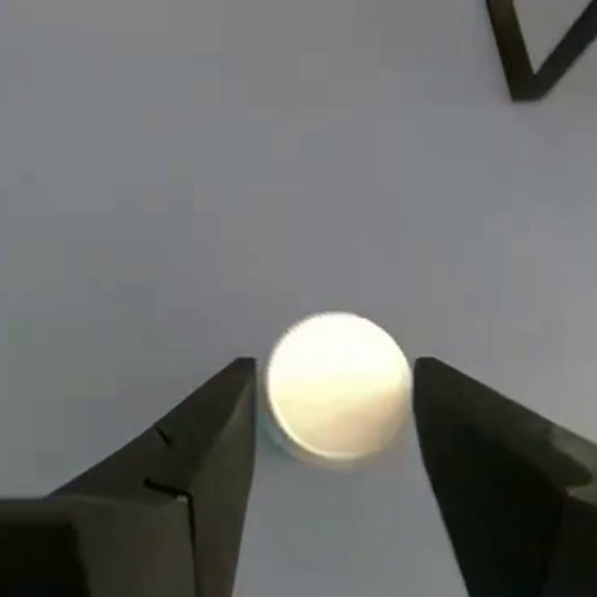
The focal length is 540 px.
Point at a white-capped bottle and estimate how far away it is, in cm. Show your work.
Location: (337, 387)
Edges: (338, 312), (338, 466)
Apparent size = 466 - 312 = 154 px
Actual size ≈ 2.8 cm
Depth = focal length · actual size / apparent size = 540 · 2.8 / 154 = 9.8 cm
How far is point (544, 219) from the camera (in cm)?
18.3
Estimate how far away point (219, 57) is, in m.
0.189
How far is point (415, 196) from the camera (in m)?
0.181
